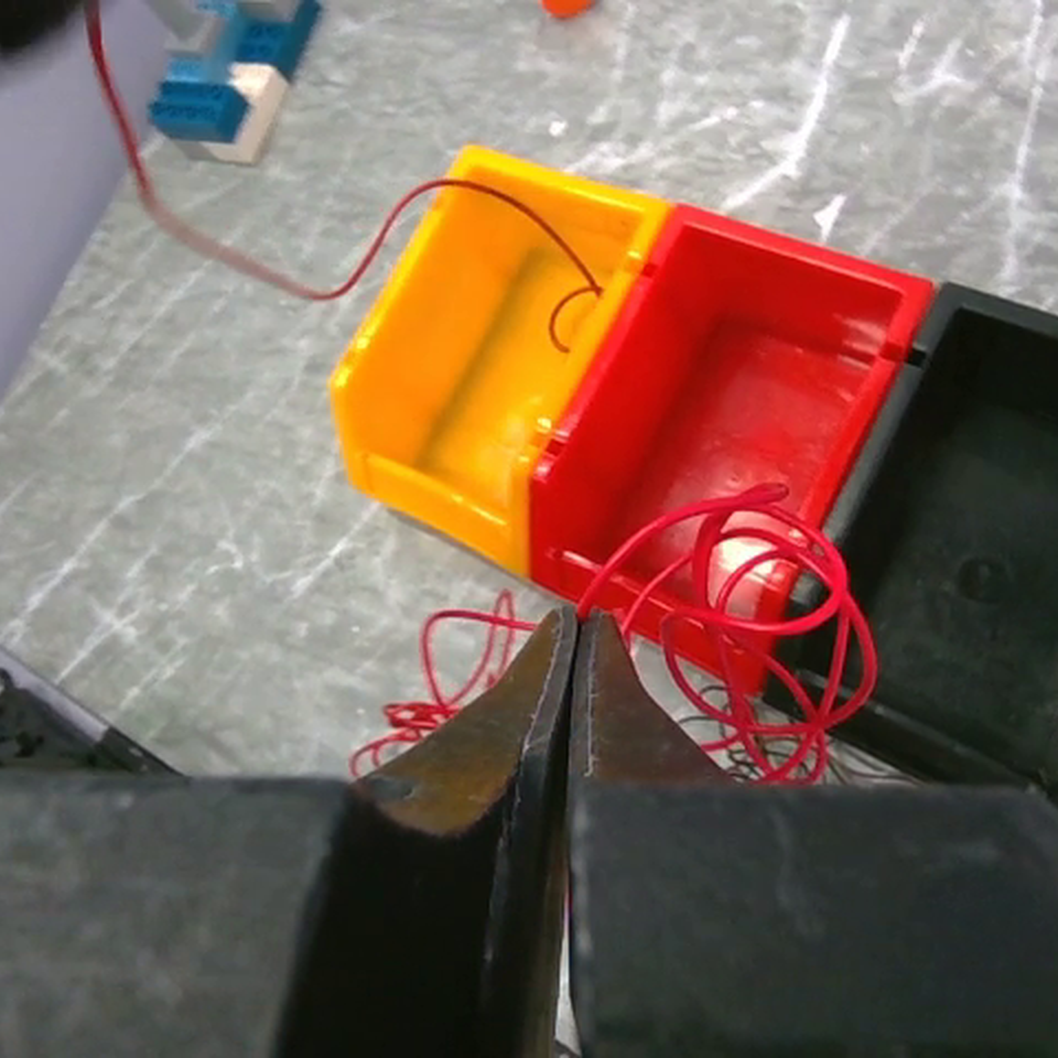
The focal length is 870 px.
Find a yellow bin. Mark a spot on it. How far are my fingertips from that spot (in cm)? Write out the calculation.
Where the fingertips would meet: pixel (580, 632), depth ≈ 14.9 cm
Yellow bin: pixel (450, 384), depth ≈ 48.3 cm
Forward = object depth − fingertip depth = 48.3 − 14.9 = 33.4 cm
Right of the fingertips ≈ -8.4 cm
Down from the fingertips ≈ -9.6 cm
Straight-line distance = √(forward² + right² + down²) = √(33.4² + (-8.4)² + (-9.6)²) = 35.8 cm
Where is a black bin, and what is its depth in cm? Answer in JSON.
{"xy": [1039, 494], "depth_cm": 38.0}
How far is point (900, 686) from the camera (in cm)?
37.7
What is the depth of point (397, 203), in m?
0.54
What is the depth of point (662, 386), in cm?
42.3
